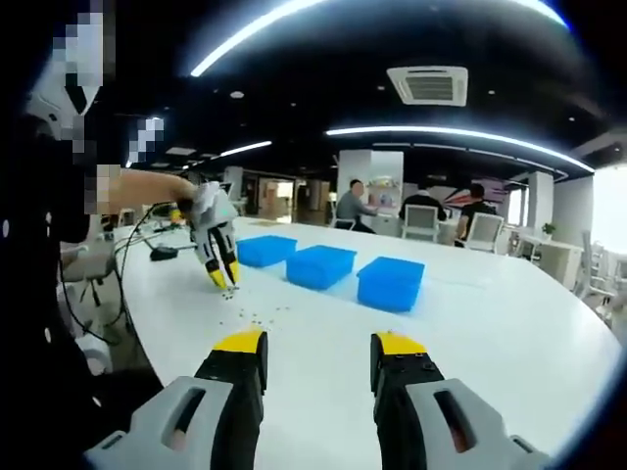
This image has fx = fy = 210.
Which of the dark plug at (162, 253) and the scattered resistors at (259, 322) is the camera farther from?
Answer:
dark plug
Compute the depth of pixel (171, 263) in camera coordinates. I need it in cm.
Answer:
47.8
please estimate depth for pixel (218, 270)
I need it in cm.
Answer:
35.7
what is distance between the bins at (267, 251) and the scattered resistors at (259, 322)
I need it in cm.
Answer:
27.7
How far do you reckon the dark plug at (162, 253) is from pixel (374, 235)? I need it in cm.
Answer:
102.9
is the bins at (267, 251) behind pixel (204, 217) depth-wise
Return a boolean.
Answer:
true
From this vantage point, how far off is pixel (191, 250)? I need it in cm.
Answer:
62.8
